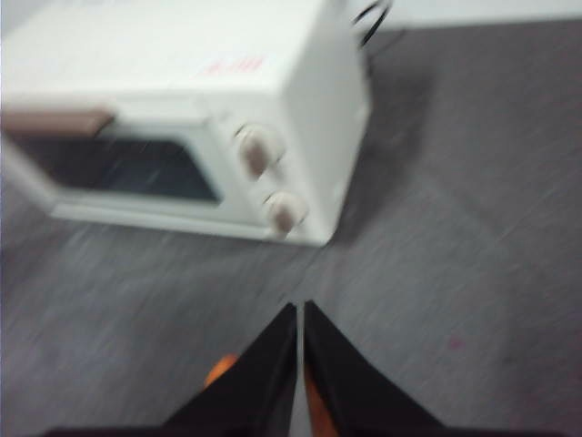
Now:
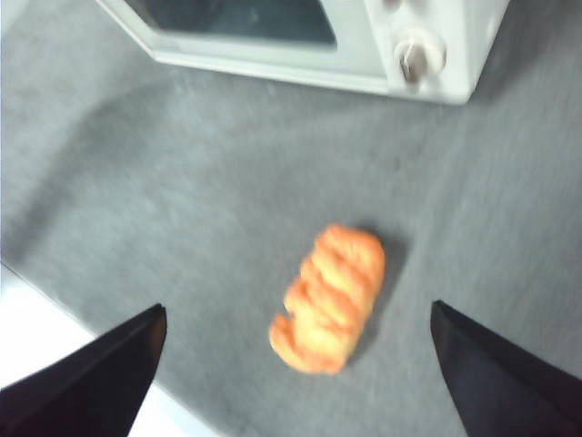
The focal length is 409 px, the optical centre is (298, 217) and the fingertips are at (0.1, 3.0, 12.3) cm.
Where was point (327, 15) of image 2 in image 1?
[214, 180]
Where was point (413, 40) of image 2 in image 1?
[277, 199]
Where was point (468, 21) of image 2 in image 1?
[316, 187]
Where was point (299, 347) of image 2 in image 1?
out of view
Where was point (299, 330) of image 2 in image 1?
out of view
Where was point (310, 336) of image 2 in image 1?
out of view
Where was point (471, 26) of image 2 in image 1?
[320, 190]
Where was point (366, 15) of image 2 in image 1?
[238, 181]
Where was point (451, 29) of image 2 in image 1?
[305, 192]
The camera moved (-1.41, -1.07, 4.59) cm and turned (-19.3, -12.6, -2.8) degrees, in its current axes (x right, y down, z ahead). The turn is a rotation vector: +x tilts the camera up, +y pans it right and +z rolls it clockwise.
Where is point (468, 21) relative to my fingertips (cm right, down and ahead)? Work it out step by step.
Same point in image 1: (316, 187)
Lens distortion: small
With the camera's turn undone = (316, 187) rotated by (19.3, 12.6, 2.8) degrees = (421, 38)
Shift in x = 421 - 468 = -47 px
Pixels from centre = 421 - 298 = 123 px
Depth = (focal length * move right - pixels from centre * move ahead) / shift = (409 * (-1.41) - 123 * 4.59) / (-47) = (-576.69 - 564.57) / (-47) = -1141.26 / (-47) = 24.3 cm
Right of the camera = (x - centre x) * depth / focal length = (468 - 298) * 24.3 / 409 = 10.1 cm
Down from the camera = (y - centre y) * depth / focal length = (21 - 217) * 24.3 / 409 = -11.6 cm
Offset = (right, down, depth) - fingertips = (10.1, -11.6, 24.3) - (0.1, 3.0, 12.3) = (10.0, -14.6, 12.0) cm
Between the fingers? no
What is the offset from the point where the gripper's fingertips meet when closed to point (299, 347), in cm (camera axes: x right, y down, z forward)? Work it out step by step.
Same point in image 1: out of view, so can't triangulate
Depth by eye: about 27.9 cm
Right of the camera = (x - centre x) * depth / focal length = (299 - 298) * 27.9 / 409 = 0.1 cm
Down from the camera = (y - centre y) * depth / focal length = (347 - 217) * 27.9 / 409 = 8.9 cm
Offset = (right, down, depth) - fingertips = (0.1, 8.9, 27.9) - (0.1, 3.0, 12.3) = (0.0, 5.9, 15.6) cm
Between the fingers? no
